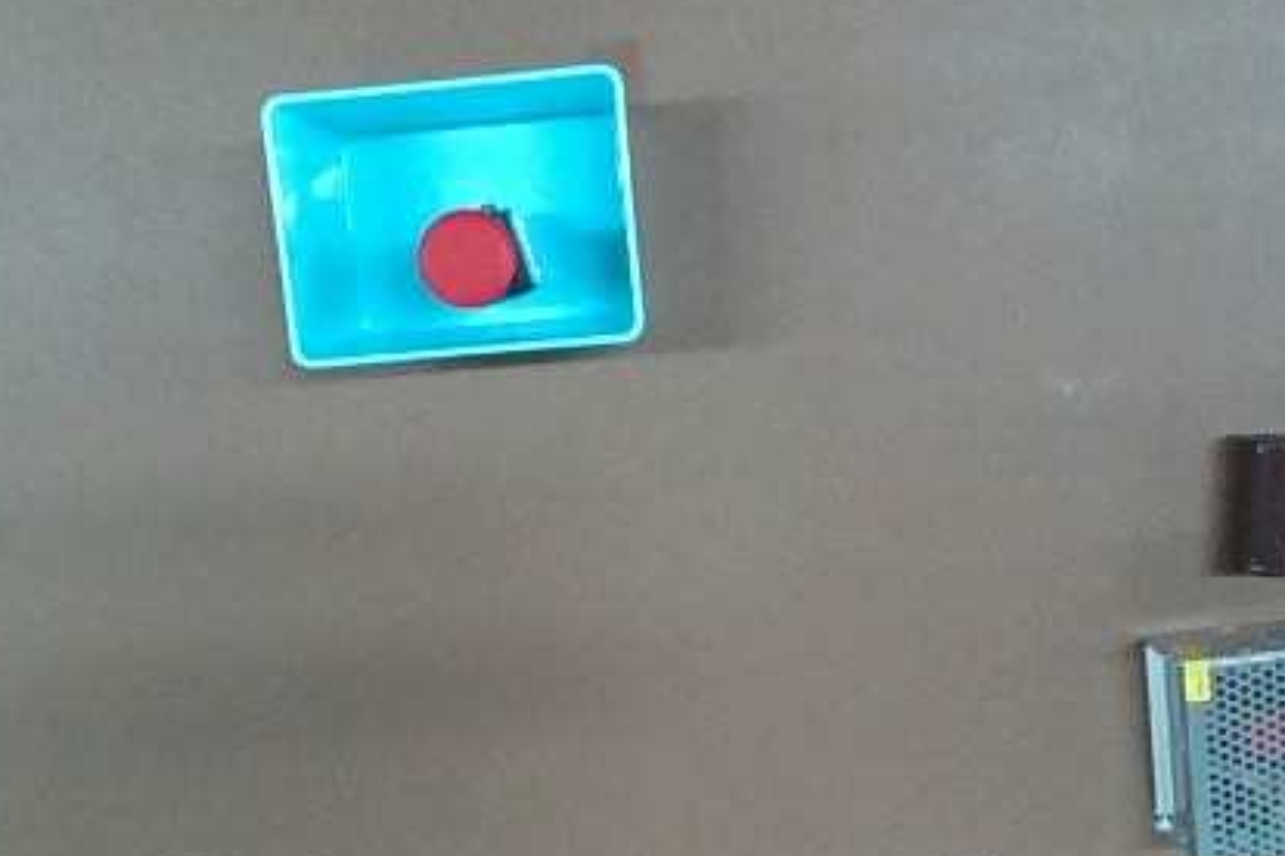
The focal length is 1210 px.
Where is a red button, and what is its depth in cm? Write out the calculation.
Position in the image: (464, 249)
Opposite edges: (420, 258), (516, 258)
Span in pixels = 516 - 420 = 96 px
True span ~ 3.8 cm
Depth = focal length * true span / span in pixels = 1210 * 3.8 / 96 = 47.9 cm
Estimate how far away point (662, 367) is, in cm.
55.2
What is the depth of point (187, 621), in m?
0.578
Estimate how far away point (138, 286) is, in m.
0.557
